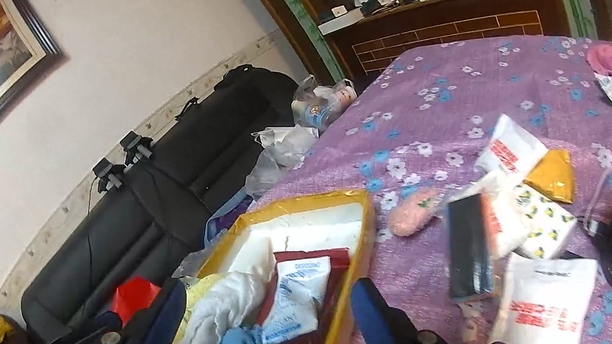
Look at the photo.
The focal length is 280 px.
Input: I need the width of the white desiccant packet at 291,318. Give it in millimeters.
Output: 36 mm
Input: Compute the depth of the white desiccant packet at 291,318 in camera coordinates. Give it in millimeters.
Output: 190 mm
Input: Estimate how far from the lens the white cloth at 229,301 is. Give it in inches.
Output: 9.0 in
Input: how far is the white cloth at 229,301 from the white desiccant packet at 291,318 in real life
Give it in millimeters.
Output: 64 mm
